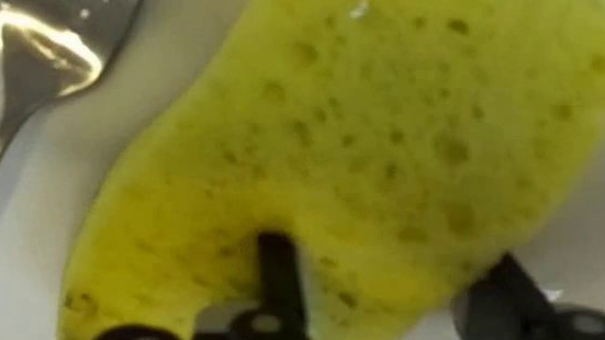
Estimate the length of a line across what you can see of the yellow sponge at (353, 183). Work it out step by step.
Physical span ≈ 6.9 cm
Endpoints: (188, 90), (492, 262)
Span in pixels = √((492 − 188)² + (262 − 90)²) = 349 px
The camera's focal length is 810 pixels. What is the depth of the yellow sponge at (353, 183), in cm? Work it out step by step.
Distance from the camera = focal length × physical span / span in pixels = 810 × 6.9 / 349 = 16.0 cm
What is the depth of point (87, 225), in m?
0.171
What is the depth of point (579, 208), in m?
0.166
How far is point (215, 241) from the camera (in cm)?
16.2
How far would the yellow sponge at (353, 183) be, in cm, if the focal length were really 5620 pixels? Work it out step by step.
Distance from the camera = focal length × physical span / span in pixels = 5620 × 6.9 / 349 = 111.1 cm
